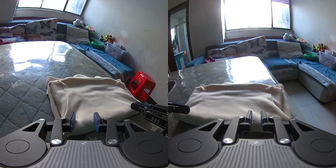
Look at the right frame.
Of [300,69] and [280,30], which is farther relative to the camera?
[280,30]

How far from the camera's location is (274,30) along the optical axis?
2.413 meters

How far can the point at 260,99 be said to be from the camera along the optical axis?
8.54 inches

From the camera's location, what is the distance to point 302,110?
1.011m

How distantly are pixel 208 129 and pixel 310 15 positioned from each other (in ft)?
8.686

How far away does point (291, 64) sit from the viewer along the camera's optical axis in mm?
1480

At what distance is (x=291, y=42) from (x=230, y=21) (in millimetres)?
1713

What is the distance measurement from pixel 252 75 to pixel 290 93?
110.5 centimetres

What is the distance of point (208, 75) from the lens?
0.438 m

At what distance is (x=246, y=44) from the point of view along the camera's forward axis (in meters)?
1.776

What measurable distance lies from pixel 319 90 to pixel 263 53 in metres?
1.233

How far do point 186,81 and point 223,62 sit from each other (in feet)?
0.884

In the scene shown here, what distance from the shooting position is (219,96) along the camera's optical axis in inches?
9.35

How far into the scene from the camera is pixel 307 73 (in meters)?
1.254

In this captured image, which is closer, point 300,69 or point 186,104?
point 186,104

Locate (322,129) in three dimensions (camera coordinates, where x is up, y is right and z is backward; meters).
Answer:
(-0.475, 0.748, -0.734)

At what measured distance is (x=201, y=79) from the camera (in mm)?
398

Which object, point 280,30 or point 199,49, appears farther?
point 280,30

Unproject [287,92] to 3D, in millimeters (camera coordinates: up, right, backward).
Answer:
(-119, 525, -1362)

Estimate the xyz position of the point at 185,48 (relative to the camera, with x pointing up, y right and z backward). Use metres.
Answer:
(1.585, -2.858, -3.201)

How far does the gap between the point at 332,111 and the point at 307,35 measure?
1922mm

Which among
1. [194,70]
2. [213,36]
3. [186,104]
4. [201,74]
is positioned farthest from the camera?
[213,36]

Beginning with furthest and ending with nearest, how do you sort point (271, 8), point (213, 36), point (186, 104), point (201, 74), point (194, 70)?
point (271, 8)
point (213, 36)
point (194, 70)
point (201, 74)
point (186, 104)
